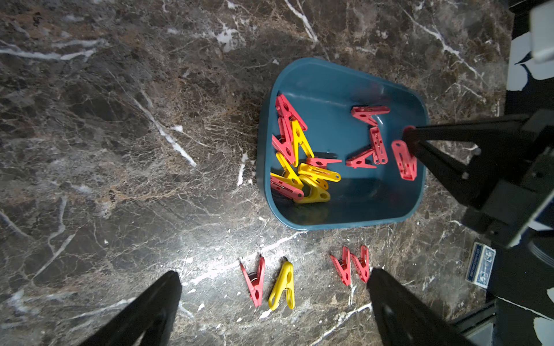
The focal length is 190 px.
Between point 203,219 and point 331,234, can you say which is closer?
point 203,219

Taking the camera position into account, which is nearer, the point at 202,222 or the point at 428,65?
the point at 202,222

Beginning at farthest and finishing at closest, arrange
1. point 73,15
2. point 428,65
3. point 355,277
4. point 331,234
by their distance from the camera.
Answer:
point 428,65, point 355,277, point 331,234, point 73,15

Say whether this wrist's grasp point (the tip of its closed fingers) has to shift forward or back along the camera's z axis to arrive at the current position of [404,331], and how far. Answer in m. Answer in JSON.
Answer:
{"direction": "back", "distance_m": 0.021}

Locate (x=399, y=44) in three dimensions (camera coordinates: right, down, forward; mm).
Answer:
(220, -200, 335)

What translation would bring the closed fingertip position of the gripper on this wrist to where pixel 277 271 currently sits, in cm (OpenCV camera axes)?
(0.7, 8.3, 17.3)

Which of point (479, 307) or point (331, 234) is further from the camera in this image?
point (479, 307)

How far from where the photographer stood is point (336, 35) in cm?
28.3

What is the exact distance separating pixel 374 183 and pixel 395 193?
0.108 feet

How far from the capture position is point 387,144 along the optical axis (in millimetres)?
322

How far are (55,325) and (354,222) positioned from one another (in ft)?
1.020

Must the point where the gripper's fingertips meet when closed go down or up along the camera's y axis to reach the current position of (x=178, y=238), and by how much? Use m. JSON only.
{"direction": "down", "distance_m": 0.023}

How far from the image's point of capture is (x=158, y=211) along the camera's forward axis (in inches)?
8.16

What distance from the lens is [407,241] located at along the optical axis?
0.376 meters

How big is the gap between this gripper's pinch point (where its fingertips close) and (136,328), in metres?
0.055

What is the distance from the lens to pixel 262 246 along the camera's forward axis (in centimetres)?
25.7

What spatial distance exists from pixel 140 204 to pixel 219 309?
15.0 centimetres

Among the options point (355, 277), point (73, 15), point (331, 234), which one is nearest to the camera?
point (73, 15)

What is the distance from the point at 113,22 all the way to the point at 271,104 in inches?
6.55

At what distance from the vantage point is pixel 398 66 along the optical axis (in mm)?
339

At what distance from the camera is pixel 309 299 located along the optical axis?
29.2cm

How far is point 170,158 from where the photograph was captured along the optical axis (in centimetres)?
20.8

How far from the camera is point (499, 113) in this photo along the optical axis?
0.490m

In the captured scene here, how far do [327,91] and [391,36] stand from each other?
0.184 meters

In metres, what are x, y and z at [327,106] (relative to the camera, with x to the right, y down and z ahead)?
(0.080, -0.083, 0.280)

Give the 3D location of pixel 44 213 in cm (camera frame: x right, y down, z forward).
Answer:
(-20.3, 3.8, 17.2)

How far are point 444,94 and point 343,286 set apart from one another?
40.7cm
